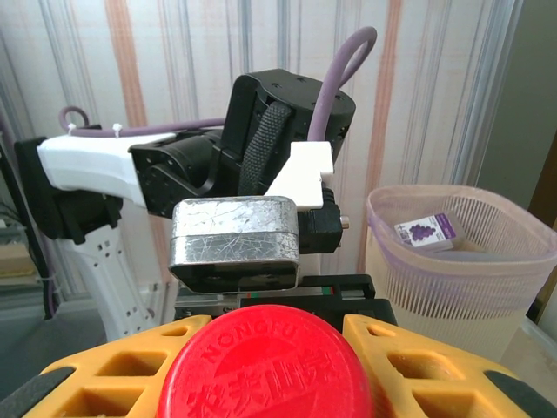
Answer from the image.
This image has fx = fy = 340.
Which is the closer of the two, pixel (x=85, y=111) or pixel (x=120, y=301)?
Answer:
pixel (x=120, y=301)
What's the z-distance of pixel (x=114, y=293) from the camera? (Unit: metres) Digits only.
Answer:
0.457
Let me check the distance from pixel (x=114, y=293) to pixel (x=428, y=236). (Unit: metres) Digits only.
Answer:
0.512
Of pixel (x=428, y=236) and pixel (x=379, y=310), which lies nearer to the camera?
Answer:
pixel (x=379, y=310)
camera distance: pixel (x=419, y=289) less than pixel (x=114, y=185)?
Answer:
no
How far is pixel (x=419, y=289) away from pixel (x=120, y=301)? (Unit: metres) Digits only.
Answer:
0.410
I'd like to know the distance between pixel (x=379, y=310) and pixel (x=114, y=185). (Unit: metres) Digits only.
Answer:
0.263
